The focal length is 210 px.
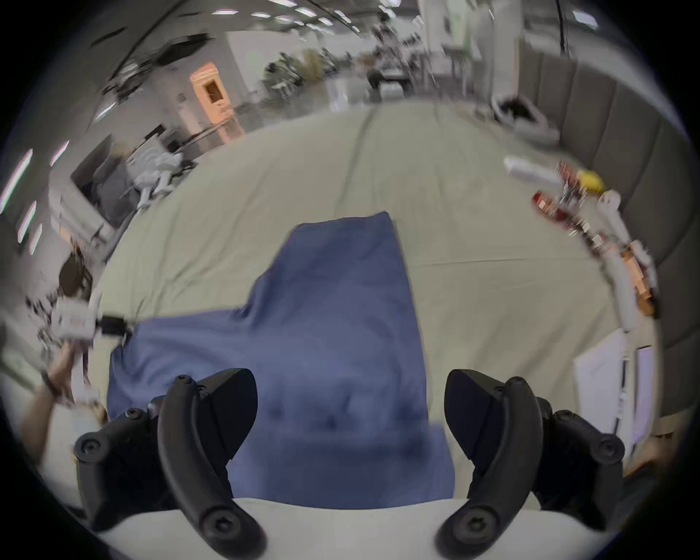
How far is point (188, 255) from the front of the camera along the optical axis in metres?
0.329

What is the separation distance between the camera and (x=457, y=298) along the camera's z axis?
20.1cm

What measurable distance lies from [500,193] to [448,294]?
212 millimetres

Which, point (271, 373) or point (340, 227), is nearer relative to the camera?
point (271, 373)

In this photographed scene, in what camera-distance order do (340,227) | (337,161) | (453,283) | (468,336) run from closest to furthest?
(468,336) → (453,283) → (340,227) → (337,161)

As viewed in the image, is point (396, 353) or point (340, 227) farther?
point (340, 227)

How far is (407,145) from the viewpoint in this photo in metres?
0.357

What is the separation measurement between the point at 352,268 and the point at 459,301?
123 millimetres

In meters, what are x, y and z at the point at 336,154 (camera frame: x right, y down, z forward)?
(-0.028, -0.261, 0.379)

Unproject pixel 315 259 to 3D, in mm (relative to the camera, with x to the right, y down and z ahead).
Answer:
(-42, -25, 248)

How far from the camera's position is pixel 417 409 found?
0.156m

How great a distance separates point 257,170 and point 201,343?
39.9 cm

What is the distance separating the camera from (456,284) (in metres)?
0.208

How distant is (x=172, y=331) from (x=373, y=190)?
1.309 ft

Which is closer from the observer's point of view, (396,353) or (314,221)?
(396,353)

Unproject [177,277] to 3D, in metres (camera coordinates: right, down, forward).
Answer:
(-0.331, -0.006, 0.309)

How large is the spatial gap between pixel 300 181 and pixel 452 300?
1.062 feet

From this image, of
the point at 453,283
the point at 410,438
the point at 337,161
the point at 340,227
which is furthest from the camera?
the point at 337,161

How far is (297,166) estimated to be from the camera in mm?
385

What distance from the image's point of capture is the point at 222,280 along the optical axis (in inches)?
10.94

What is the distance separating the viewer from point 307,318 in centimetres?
21.8

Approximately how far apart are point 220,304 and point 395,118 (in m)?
0.589

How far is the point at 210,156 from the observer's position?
0.643 m
